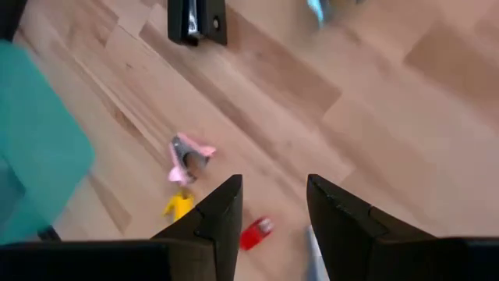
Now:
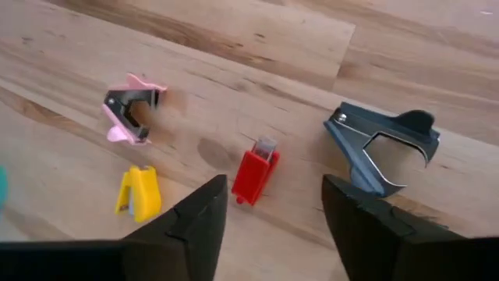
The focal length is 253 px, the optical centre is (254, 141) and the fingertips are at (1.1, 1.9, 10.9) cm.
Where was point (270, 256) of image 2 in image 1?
out of view
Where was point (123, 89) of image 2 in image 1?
[186, 141]
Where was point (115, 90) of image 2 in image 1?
[181, 140]
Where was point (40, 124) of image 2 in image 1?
[124, 130]
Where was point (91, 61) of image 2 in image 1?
[168, 103]
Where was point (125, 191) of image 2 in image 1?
[170, 207]
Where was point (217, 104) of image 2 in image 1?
[245, 176]
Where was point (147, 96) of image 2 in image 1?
[201, 156]
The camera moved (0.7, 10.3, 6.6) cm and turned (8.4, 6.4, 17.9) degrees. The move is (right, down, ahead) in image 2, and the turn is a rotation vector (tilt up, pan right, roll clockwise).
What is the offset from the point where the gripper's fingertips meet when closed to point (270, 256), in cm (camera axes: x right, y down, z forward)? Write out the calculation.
Same point in image 1: out of view, so can't triangulate
Depth by eye: about 16.9 cm
Right of the camera = (x - centre x) * depth / focal length = (270 - 254) * 16.9 / 253 = 1.1 cm
Down from the camera = (y - centre y) * depth / focal length = (256 - 141) * 16.9 / 253 = 7.7 cm
Offset = (right, down, depth) - fingertips = (1.1, 7.7, 16.9) - (1.1, 1.9, 10.9) = (0.0, 5.8, 6.0) cm
Is that point where the fingertips would close? no
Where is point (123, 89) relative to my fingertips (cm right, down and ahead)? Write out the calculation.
Same point in image 1: (186, 141)
Lens distortion: small
Corrected for the turn = (186, 141) rotated by (-8.4, -6.4, -17.9) degrees = (163, 205)
Parallax in y = 205 - 89 = 116 px
Pixels from centre = 205 - 141 = 64 px
Depth = (focal length * move down - pixels from centre * move ahead) / parallax = (253 * 10.3 - 64 * 6.6) / 116 = (2605.9 - 422.4) / 116 = 2183.5 / 116 = 18.8 cm
Right of the camera = (x - centre x) * depth / focal length = (123 - 254) * 18.8 / 253 = -9.7 cm
Down from the camera = (y - centre y) * depth / focal length = (89 - 141) * 18.8 / 253 = -3.9 cm
Offset = (right, down, depth) - fingertips = (-9.7, -3.9, 18.8) - (1.1, 1.9, 10.9) = (-10.8, -5.8, 7.9) cm
Is that point where the fingertips would close? no
